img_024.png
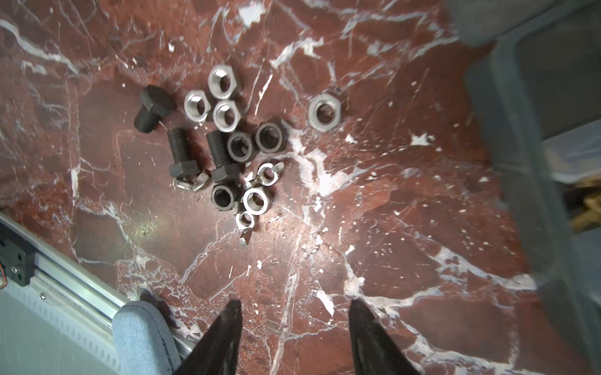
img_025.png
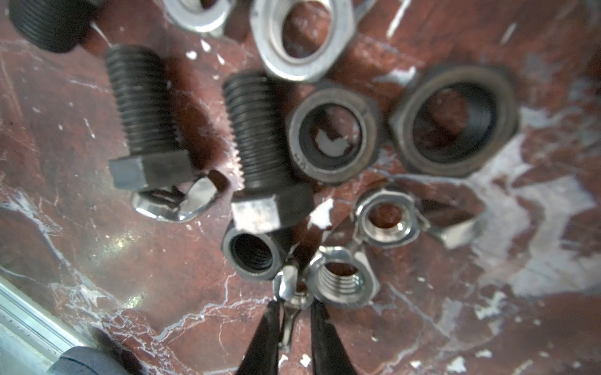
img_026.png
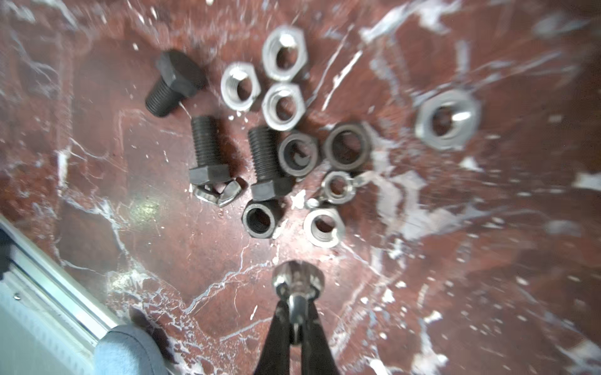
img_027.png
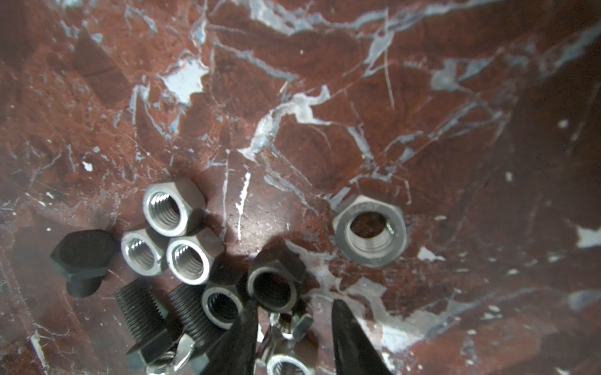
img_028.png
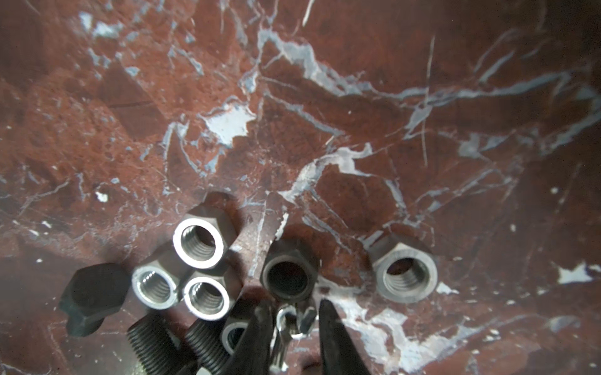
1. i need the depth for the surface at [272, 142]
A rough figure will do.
About 9 cm
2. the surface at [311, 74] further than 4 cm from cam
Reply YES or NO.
YES
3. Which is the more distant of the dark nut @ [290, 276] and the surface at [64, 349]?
The surface at [64, 349]
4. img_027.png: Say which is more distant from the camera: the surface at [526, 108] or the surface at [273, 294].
The surface at [273, 294]
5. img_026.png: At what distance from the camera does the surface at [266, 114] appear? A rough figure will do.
About 12 cm
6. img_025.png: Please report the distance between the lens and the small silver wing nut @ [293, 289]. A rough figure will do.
About 8 cm
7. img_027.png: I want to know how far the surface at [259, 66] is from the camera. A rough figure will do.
About 8 cm
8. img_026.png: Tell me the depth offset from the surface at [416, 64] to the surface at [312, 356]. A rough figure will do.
About -5 cm
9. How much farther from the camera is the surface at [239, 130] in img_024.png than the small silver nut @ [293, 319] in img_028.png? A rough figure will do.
8 cm
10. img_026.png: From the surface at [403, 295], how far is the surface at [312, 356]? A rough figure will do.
About 10 cm
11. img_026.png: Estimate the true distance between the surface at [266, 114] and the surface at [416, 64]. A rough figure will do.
About 8 cm
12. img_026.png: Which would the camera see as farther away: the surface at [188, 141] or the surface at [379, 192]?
The surface at [188, 141]
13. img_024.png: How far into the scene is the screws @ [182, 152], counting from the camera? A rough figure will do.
About 19 cm
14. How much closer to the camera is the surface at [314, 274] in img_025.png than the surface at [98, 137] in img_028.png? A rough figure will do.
3 cm
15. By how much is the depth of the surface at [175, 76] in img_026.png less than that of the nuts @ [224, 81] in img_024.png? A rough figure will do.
6 cm
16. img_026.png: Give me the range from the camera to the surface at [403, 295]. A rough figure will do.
About 14 cm
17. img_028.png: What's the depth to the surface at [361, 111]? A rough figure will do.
About 9 cm
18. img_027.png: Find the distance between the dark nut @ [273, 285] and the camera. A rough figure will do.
About 10 cm
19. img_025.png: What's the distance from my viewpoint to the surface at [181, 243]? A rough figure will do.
About 11 cm
